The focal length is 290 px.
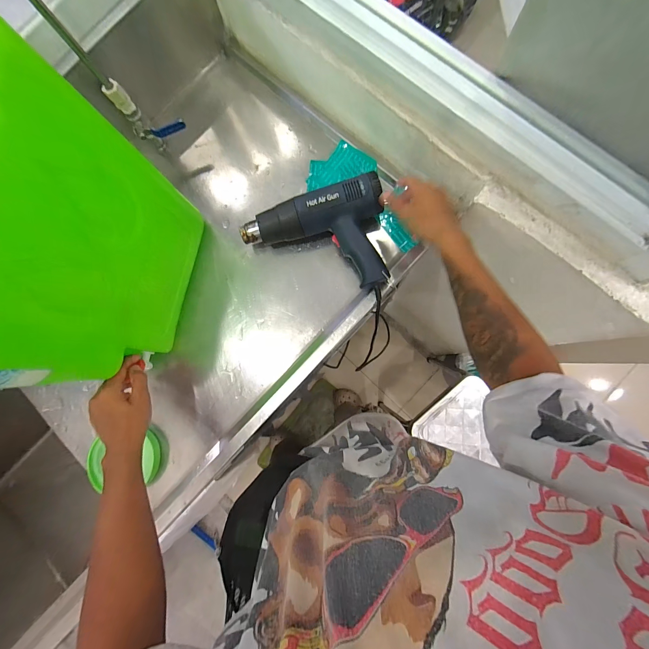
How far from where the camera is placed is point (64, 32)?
398 mm

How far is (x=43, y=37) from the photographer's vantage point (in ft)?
1.51

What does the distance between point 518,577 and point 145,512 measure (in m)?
0.42

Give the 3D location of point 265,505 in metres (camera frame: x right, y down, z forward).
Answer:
(-0.085, 0.260, 0.423)

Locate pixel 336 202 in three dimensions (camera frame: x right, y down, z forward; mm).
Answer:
(20, -201, 484)

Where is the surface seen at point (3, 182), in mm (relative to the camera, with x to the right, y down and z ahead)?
(-280, -124, 257)

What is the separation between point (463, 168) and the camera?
43.3 centimetres

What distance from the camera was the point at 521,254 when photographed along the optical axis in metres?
0.45

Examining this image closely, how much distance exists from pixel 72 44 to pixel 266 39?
0.31 metres

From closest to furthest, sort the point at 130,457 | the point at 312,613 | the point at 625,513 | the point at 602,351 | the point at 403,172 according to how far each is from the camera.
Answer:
the point at 625,513, the point at 312,613, the point at 130,457, the point at 403,172, the point at 602,351

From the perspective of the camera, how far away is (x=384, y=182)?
1.797 feet

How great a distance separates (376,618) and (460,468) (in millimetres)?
152

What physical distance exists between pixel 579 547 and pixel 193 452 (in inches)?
20.83

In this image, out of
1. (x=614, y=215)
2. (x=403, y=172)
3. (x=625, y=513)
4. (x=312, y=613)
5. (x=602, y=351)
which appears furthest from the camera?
(x=602, y=351)

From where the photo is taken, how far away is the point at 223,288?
555mm

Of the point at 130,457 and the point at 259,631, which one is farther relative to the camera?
the point at 130,457

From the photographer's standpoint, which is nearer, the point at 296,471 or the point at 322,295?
the point at 296,471

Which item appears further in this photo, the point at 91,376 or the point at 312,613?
the point at 91,376

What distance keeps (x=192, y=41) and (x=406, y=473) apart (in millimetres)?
1125

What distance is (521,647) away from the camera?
0.14 m

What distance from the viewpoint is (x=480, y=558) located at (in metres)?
0.18

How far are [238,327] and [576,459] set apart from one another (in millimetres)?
487

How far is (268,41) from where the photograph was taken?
54.0cm
